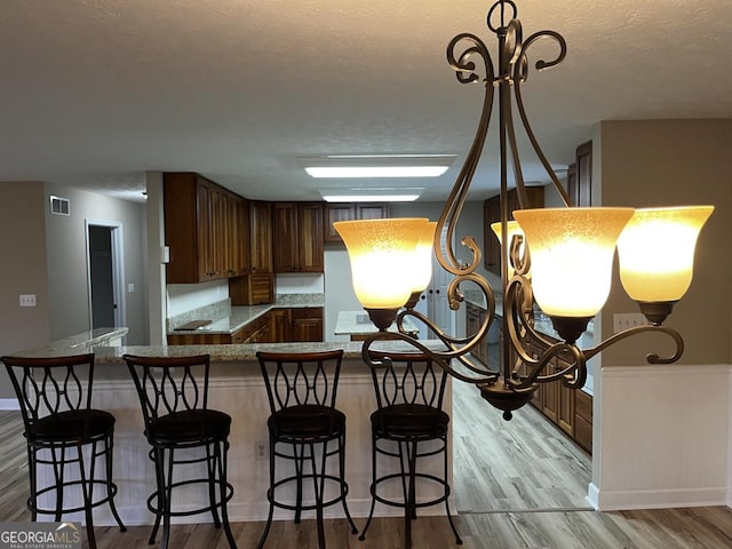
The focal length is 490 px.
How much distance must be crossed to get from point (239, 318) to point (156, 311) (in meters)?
1.42

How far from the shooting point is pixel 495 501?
3133 millimetres

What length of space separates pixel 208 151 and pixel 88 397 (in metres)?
1.79

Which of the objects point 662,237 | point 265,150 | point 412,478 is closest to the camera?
point 662,237

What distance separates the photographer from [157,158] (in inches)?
144

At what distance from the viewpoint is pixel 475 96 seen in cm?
236

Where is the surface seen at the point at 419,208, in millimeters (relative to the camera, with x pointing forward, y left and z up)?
(7102, -775, 958)

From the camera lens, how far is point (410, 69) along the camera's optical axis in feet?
6.55

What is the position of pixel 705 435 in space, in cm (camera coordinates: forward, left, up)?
(303, -211, -100)

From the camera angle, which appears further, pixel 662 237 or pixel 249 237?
pixel 249 237

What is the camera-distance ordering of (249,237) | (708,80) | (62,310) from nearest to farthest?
(708,80)
(62,310)
(249,237)

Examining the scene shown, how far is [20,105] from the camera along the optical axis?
7.76 feet

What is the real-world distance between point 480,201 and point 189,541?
574 cm

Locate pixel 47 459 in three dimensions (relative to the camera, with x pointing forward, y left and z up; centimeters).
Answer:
(298, 195, -113)

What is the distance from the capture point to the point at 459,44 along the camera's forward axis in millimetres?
1746

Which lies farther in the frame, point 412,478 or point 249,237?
point 249,237

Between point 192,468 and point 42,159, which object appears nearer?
point 192,468

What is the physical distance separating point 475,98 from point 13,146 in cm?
304

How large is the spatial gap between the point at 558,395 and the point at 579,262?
146 inches

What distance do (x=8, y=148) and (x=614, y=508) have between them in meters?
4.59

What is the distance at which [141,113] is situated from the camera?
2.54 metres

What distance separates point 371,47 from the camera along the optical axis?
1.78 meters

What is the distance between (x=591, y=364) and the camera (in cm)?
328
